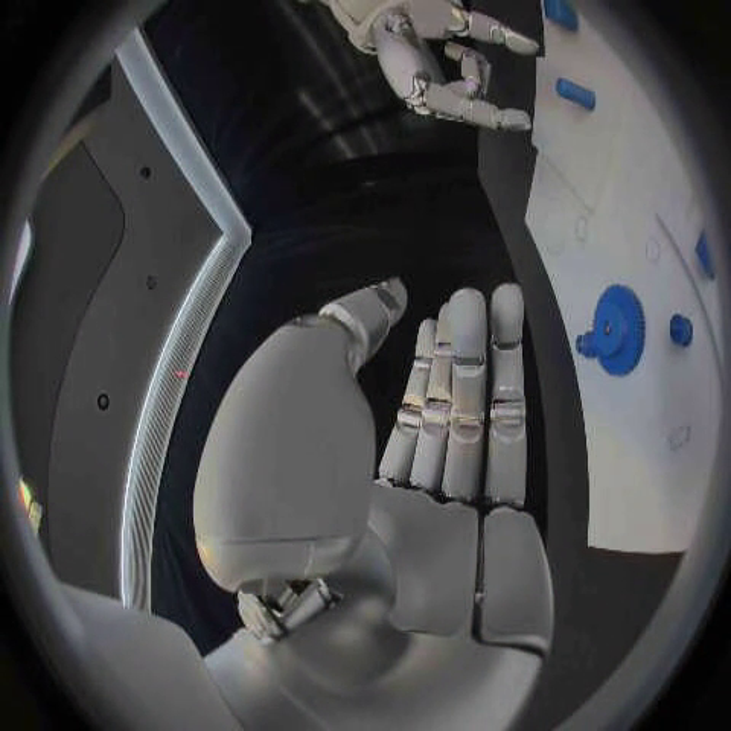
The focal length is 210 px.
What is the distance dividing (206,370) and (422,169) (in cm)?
147.1

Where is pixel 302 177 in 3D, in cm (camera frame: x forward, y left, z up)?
(99.6, 39.5, 90.2)

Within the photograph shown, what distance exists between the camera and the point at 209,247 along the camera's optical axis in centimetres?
116.4

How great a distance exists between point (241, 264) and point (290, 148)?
743 mm

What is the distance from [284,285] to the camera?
0.945m

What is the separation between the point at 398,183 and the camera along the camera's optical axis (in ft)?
2.733

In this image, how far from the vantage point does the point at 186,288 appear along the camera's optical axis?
1059 millimetres

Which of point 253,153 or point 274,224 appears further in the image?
point 274,224

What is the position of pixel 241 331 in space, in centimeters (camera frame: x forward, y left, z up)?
(97.6, 68.1, 15.2)

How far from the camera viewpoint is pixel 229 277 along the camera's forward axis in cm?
125.0

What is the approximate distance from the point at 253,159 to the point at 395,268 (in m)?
1.162

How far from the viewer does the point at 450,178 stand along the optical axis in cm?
70.5

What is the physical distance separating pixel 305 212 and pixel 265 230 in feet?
1.335

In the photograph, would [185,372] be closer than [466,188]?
No

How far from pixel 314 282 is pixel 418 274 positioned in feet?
1.472

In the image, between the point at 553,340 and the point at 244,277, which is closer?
the point at 553,340

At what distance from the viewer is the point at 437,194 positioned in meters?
0.707

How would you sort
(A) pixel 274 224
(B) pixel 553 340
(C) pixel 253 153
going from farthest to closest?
(A) pixel 274 224 → (C) pixel 253 153 → (B) pixel 553 340

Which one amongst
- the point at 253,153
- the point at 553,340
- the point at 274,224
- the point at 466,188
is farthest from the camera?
the point at 274,224

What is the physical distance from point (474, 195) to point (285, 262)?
93.8cm

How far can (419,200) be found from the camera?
0.742 meters

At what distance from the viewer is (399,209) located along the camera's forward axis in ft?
2.541

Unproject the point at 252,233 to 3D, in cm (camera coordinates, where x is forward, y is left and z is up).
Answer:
(139.1, 94.8, 86.6)
